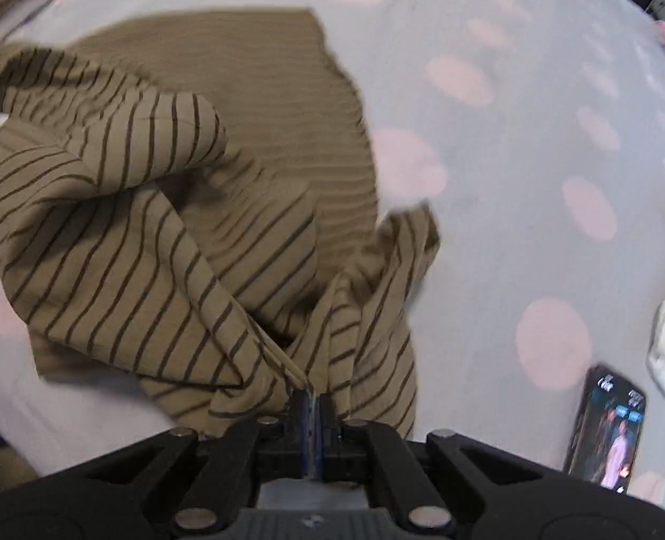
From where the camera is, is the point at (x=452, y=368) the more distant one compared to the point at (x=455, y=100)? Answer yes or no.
No
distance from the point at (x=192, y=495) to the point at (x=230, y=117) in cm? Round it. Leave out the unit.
26
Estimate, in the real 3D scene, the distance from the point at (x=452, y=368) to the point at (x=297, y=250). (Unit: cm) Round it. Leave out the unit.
11
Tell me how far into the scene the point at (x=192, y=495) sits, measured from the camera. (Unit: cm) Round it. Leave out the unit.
6
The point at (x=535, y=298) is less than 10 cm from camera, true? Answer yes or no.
No
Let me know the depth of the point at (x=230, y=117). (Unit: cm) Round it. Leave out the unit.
26
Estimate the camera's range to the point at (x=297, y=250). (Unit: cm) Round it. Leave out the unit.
18
